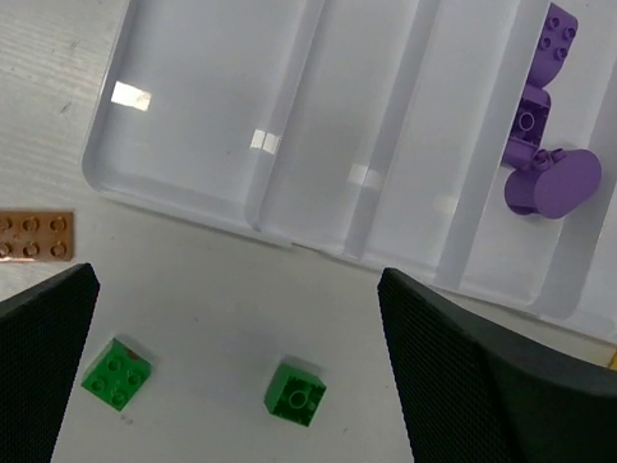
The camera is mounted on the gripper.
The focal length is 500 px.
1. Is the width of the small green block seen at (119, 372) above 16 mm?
Yes
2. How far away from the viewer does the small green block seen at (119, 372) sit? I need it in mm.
318 mm
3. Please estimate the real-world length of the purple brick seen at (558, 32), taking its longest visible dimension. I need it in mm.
55 mm
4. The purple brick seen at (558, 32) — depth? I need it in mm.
362 mm
